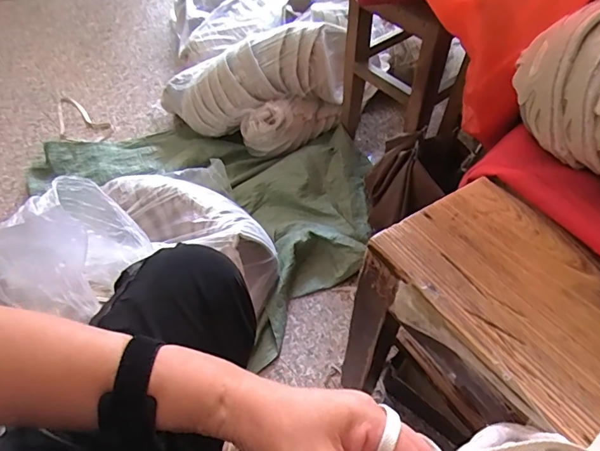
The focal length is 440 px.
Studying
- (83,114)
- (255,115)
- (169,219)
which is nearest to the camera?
(169,219)

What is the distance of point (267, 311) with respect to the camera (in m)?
0.85

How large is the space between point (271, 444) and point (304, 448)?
0.066 ft

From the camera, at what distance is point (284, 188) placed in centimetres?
103.4

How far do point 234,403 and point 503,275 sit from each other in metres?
0.26

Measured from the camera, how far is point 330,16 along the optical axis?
119.4 centimetres

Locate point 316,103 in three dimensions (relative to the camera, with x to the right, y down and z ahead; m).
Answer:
(0.040, -0.299, 1.091)

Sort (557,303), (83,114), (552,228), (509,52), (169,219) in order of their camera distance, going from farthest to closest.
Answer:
(83,114)
(169,219)
(509,52)
(552,228)
(557,303)

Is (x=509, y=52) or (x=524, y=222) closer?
(x=524, y=222)

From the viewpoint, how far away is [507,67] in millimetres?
522

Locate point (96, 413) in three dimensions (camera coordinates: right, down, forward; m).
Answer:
(-0.132, 0.122, 0.288)

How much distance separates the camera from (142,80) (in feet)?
4.42

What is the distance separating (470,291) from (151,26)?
160.8 centimetres

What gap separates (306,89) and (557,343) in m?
0.84

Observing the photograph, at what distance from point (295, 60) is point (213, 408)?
892mm

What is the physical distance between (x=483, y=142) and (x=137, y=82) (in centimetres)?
110.4

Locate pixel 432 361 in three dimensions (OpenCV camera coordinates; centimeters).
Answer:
(19.6, 20.0, 65.4)

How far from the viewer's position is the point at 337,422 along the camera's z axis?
0.869ft

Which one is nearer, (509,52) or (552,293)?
(552,293)

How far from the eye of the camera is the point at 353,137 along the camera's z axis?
1168mm

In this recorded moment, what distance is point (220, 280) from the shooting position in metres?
0.45

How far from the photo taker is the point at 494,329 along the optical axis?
361 millimetres
